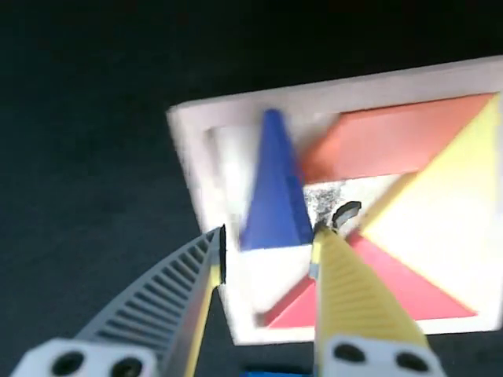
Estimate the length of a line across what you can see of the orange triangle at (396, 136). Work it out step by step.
Real size ≈ 2.6 cm
Opposite edges: (393, 107), (402, 174)
Size in pixels = √((402 - 393)² + (174 - 107)²) = 68 px
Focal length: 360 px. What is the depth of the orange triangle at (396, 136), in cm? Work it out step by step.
Distance = focal length · real size / size in pixels = 360 · 2.6 / 68 = 13.8 cm
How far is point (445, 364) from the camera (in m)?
0.176
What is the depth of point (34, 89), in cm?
13.3
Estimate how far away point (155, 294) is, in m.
0.095
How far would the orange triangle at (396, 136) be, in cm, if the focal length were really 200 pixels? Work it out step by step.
Distance = focal length · real size / size in pixels = 200 · 2.6 / 68 = 7.6 cm
